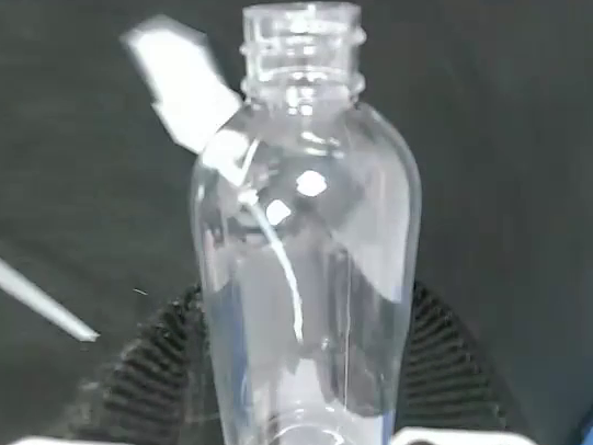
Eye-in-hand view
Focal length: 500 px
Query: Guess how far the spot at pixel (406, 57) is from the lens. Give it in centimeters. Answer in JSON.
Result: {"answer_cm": 20.0}
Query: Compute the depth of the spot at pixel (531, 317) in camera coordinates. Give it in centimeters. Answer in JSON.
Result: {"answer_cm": 26.0}
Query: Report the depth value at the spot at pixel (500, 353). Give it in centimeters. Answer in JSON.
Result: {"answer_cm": 26.3}
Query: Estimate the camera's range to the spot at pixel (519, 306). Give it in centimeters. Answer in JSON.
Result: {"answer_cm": 25.6}
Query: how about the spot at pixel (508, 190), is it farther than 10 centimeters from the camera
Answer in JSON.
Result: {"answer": true}
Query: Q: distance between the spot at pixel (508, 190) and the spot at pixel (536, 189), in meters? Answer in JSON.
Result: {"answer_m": 0.015}
